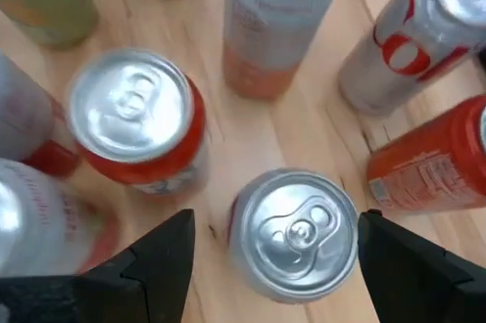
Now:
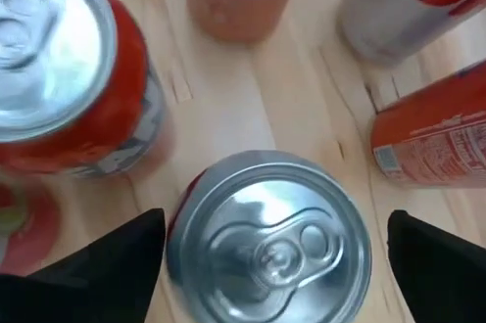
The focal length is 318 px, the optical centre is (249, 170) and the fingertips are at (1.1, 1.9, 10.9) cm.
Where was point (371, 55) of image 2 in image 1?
[365, 108]
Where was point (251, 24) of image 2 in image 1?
[270, 87]
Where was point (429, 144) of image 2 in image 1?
[406, 175]
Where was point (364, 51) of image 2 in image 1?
[360, 106]
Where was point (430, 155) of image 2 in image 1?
[408, 184]
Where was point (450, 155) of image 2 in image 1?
[421, 183]
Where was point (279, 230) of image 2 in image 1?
[298, 214]
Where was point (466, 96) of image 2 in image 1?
[428, 139]
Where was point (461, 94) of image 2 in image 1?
[426, 137]
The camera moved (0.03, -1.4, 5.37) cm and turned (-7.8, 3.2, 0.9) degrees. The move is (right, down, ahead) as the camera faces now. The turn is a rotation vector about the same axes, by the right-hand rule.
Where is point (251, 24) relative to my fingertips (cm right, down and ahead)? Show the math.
Same point in image 1: (270, 87)
Lens distortion: small
With the camera's turn undone = (270, 87) rotated by (7.8, -3.2, -0.9) degrees = (251, 39)
Parallax in y = 39 - 24 = 15 px
Pixels from centre = 39 - 170 = -131 px
Depth = (focal length * move down - pixels from centre * move ahead) / parallax = (318 * (-1.4) - (-131) * 5.37) / 15 = (-445.2 - (-703.47)) / 15 = 258.27 / 15 = 17.2 cm
Right of the camera = (x - centre x) * depth / focal length = (251 - 249) * 17.2 / 318 = 0.1 cm
Down from the camera = (y - centre y) * depth / focal length = (24 - 170) * 17.2 / 318 = -7.9 cm
From the fingertips = (right, down, depth) - fingertips = (0.1, -7.9, 17.2) - (1.1, 1.9, 10.9) = (-1.0, -9.8, 6.3) cm
Would the fingertips close on that exact spot? no
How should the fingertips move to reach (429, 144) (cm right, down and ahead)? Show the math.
Same point in image 1: (406, 175)
Lens distortion: small
With the camera's turn undone = (406, 175) rotated by (7.8, -3.2, -0.9) degrees = (385, 130)
Parallax in x = 385 - 429 = -44 px
Pixels from centre = 385 - 249 = 136 px
Depth = (focal length * move right - pixels from centre * move ahead) / parallax = (318 * 0.03 - 136 * 5.37) / (-44) = (9.54 - 730.32) / (-44) = -720.78 / (-44) = 16.4 cm
Right of the camera = (x - centre x) * depth / focal length = (429 - 249) * 16.4 / 318 = 9.3 cm
Down from the camera = (y - centre y) * depth / focal length = (144 - 170) * 16.4 / 318 = -1.3 cm
From the fingertips = (right, down, depth) - fingertips = (9.3, -1.3, 16.4) - (1.1, 1.9, 10.9) = (8.2, -3.2, 5.5) cm
Would the fingertips close on that exact spot? no
